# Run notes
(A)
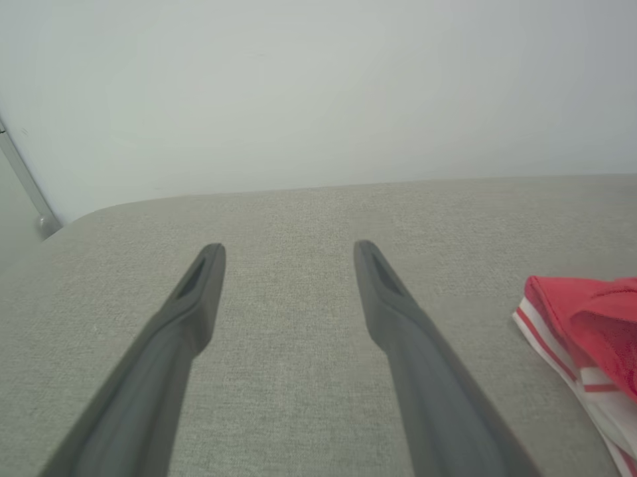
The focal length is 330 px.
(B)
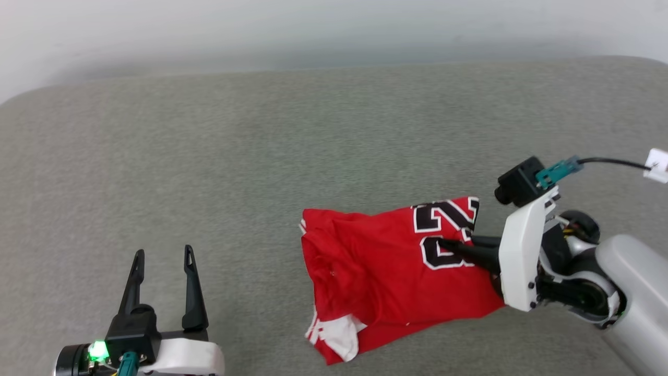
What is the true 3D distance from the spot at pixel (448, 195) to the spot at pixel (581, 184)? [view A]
16.5 cm
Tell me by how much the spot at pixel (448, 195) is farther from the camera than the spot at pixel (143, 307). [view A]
12.6 cm
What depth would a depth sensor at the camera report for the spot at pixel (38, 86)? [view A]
56.5 cm
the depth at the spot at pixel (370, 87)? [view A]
54.0 cm
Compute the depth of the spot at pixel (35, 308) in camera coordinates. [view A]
28.2 cm
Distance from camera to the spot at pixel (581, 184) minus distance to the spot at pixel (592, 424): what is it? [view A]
22.2 cm
